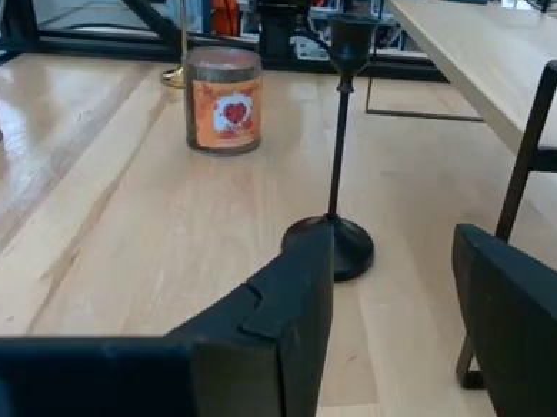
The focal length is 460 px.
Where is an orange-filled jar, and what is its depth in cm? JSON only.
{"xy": [223, 82], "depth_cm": 42.0}
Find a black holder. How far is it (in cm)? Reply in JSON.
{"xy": [353, 27], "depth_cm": 26.1}
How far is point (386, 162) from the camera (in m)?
0.48
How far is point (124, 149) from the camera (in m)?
0.45
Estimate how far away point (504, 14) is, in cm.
52.4
